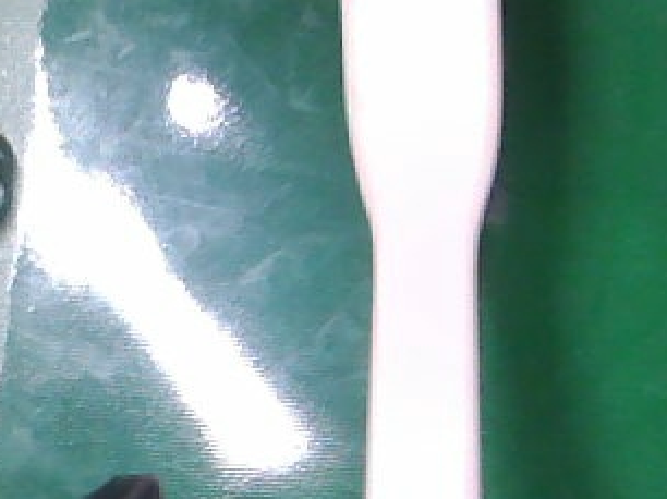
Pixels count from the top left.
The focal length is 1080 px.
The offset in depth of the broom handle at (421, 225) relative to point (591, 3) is -2.6 inches.
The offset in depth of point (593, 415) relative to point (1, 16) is -1.9 inches.
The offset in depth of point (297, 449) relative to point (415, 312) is 2.5 inches.
